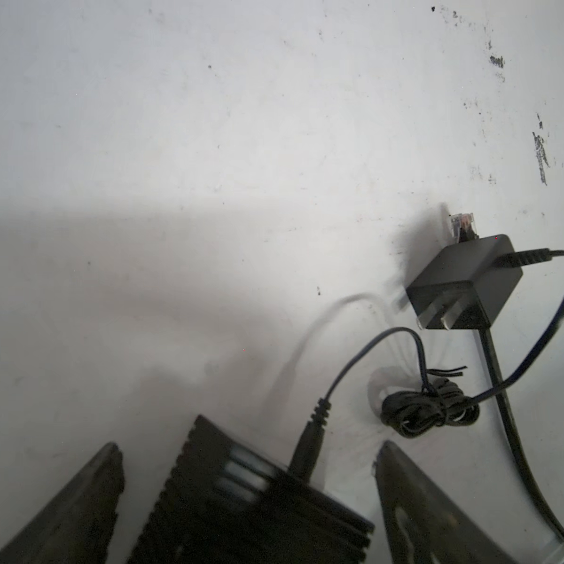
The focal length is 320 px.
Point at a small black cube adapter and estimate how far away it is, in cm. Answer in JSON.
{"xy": [460, 290], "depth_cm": 15.2}
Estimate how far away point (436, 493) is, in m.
0.073
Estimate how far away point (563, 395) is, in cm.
25.3
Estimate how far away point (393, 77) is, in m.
0.196
